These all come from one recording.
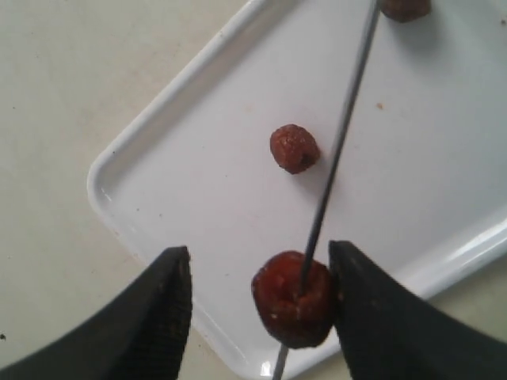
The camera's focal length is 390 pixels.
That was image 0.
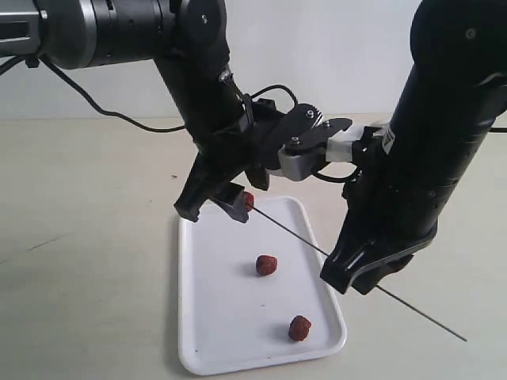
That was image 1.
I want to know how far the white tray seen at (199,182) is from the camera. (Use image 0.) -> 25.0 centimetres.
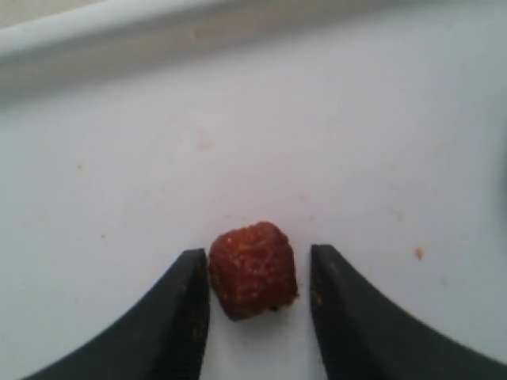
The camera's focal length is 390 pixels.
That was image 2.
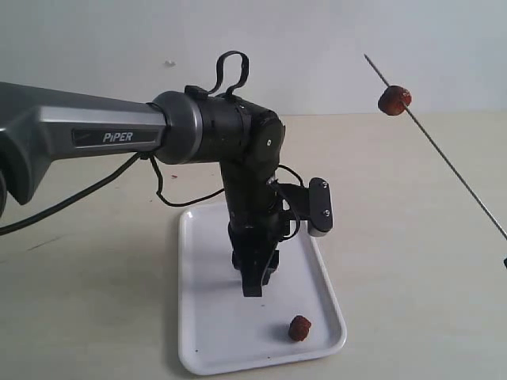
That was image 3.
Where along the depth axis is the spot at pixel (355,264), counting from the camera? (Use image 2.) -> 12.4 centimetres.
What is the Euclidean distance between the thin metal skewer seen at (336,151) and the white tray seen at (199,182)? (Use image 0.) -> 8.9 centimetres.
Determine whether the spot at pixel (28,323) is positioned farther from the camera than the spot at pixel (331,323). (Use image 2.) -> Yep.
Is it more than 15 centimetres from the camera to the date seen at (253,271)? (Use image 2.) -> Nope.
